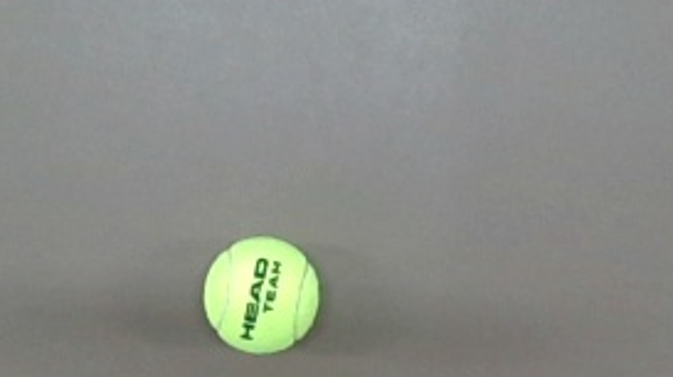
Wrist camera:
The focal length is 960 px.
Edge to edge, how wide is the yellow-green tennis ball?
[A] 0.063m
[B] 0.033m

[A] 0.063m

